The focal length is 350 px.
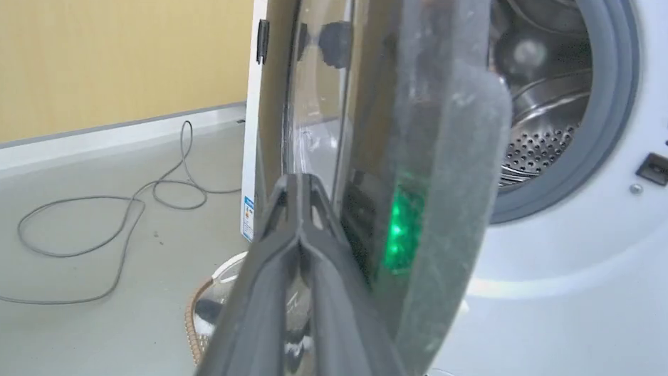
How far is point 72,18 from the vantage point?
76.4 cm

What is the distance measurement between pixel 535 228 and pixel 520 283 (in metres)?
0.067

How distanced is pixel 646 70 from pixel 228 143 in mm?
1103

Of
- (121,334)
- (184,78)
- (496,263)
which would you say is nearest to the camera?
(496,263)

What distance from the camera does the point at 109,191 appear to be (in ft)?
2.867

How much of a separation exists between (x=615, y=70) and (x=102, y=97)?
1111mm

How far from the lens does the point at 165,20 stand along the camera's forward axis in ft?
3.048

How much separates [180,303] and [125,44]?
727mm

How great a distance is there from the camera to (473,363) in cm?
47.7

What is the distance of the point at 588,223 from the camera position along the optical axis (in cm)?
35.3

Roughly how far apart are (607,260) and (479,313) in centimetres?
15.0

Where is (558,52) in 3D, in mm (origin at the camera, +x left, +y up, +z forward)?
(-400, 243, 643)

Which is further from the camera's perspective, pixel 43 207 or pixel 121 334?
pixel 43 207

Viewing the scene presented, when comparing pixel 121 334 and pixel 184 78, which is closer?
pixel 121 334

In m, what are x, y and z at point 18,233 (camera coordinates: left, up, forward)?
(0.709, -0.107, 0.701)

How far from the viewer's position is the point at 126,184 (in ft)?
2.992

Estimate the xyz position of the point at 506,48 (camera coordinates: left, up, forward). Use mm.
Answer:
(-331, 269, 688)

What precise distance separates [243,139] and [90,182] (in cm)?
50.9

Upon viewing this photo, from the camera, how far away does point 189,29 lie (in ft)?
3.277

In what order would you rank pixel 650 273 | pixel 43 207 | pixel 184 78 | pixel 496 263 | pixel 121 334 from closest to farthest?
pixel 650 273, pixel 496 263, pixel 121 334, pixel 43 207, pixel 184 78

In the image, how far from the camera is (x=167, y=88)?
1.056m

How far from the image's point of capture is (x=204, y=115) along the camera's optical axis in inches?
48.01

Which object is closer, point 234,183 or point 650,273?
point 650,273
